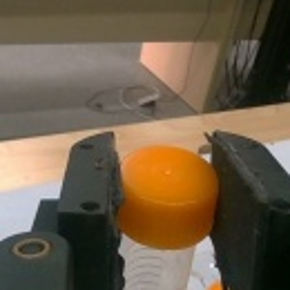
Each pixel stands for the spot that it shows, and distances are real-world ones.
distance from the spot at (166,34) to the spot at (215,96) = 39 cm.
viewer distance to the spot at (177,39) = 177 cm.
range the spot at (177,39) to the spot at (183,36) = 3 cm.
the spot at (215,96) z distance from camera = 201 cm.
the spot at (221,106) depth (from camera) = 201 cm.
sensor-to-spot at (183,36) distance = 178 cm.
